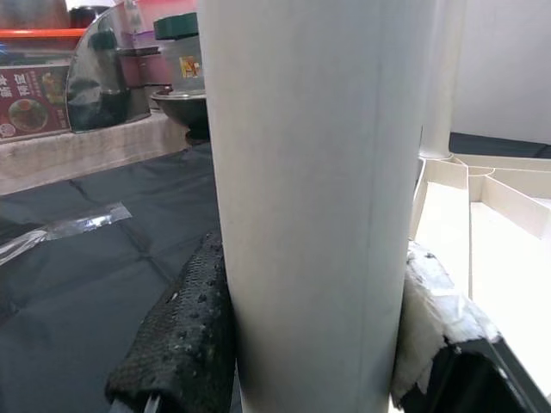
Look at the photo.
> How much farther away does the spot at column 104, row 230 sit than the spot at column 175, row 258?
Depth difference is 2.7 inches.
> How much farther away does the spot at column 188, row 69 sit than the spot at column 208, row 249?
Depth difference is 35.5 inches.
> How much farther away does the spot at column 113, row 266 sit than the spot at column 236, row 228?
Depth difference is 11.5 inches.
> If I'm looking through this camera, how far away is the spot at column 403, row 246?
I'd estimate 2.4 inches.
> Estimate the distance that separates the spot at column 188, row 69 and the spot at column 104, row 230.
Close to 27.3 inches.
> What is the distance between the spot at column 208, row 249 and the spot at column 175, row 258, measured point to point?
I get 11.7 inches.
